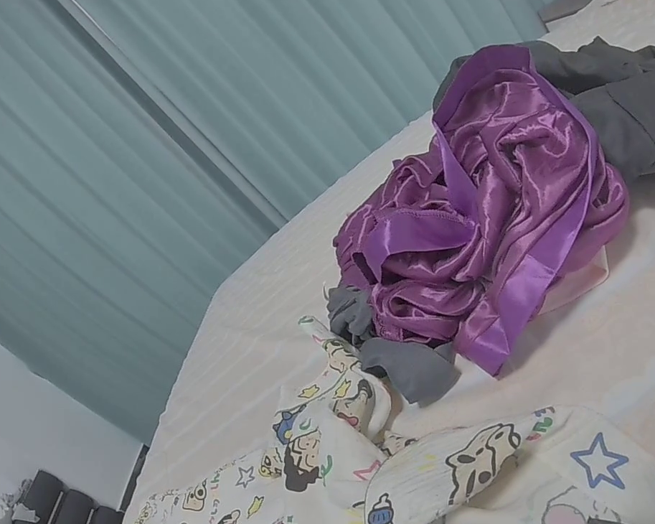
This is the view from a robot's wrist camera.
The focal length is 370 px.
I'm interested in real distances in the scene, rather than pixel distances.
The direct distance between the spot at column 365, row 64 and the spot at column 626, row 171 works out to 1.35 meters.
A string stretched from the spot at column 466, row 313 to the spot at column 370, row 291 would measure 0.08 meters.
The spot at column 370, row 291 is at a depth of 0.29 meters.
